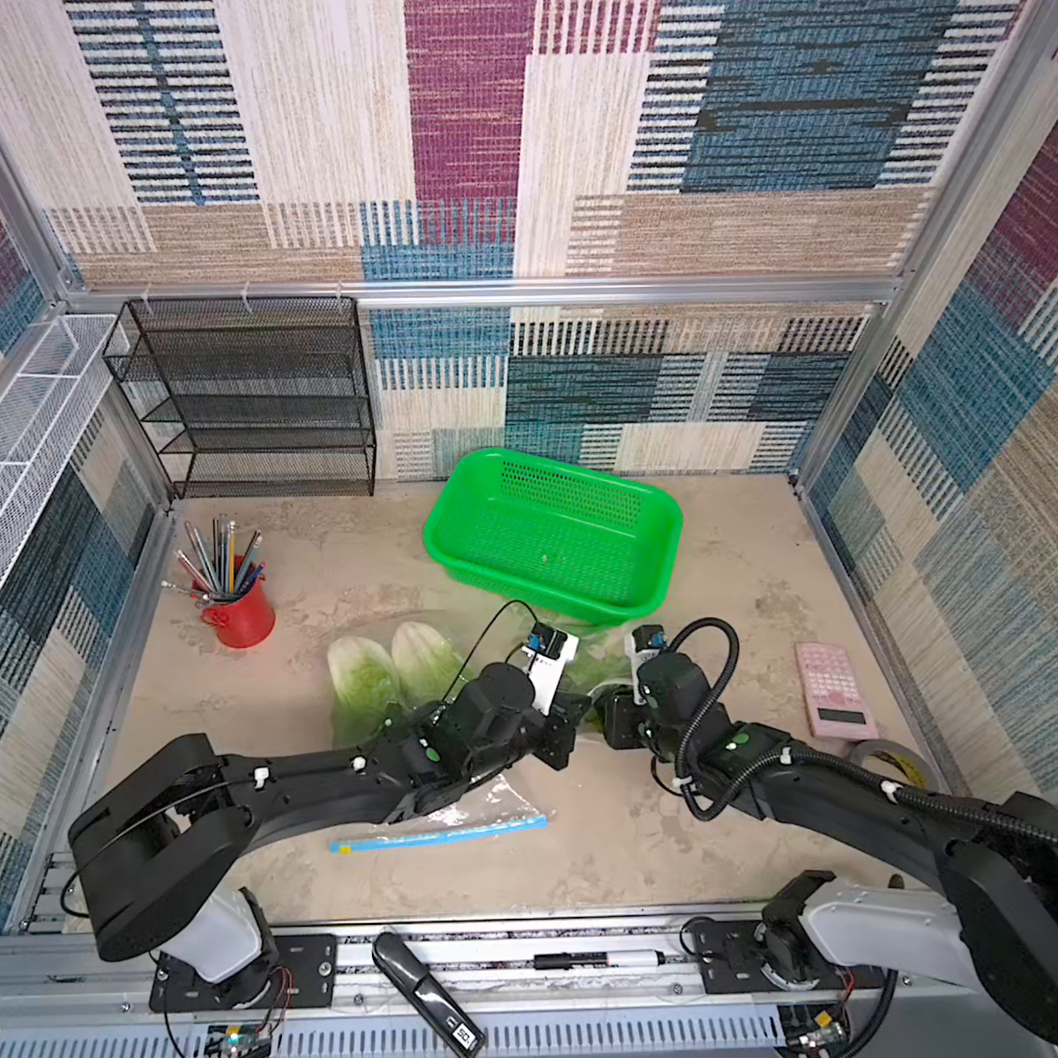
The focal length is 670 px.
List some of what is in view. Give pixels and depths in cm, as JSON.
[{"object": "black wire mesh shelf", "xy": [235, 397], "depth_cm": 111.4}, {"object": "red metal pencil bucket", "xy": [242, 623], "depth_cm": 103.9}]
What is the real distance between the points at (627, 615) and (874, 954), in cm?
46.4
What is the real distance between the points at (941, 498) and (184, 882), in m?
1.010
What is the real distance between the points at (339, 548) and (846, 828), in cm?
82.9
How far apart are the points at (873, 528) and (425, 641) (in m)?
0.743
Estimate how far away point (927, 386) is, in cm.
93.4
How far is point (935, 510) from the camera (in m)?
0.928
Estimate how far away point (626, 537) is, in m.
1.137
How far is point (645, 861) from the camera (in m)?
0.822
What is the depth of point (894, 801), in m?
0.509
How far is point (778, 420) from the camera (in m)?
1.174
